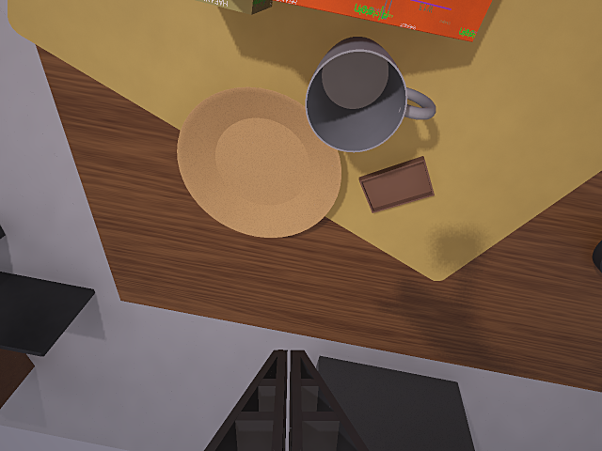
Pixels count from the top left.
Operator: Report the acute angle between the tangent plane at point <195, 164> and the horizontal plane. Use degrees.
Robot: 30 deg
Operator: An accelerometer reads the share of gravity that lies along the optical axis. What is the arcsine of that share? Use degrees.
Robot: 52 deg
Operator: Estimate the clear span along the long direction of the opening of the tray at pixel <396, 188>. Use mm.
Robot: 75 mm
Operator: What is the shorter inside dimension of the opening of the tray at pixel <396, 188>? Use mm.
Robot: 48 mm
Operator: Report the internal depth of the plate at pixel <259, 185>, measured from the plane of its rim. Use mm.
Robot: 22 mm
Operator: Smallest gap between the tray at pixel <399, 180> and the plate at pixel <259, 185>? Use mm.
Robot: 28 mm
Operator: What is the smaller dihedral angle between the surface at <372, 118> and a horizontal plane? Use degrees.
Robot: 87 deg
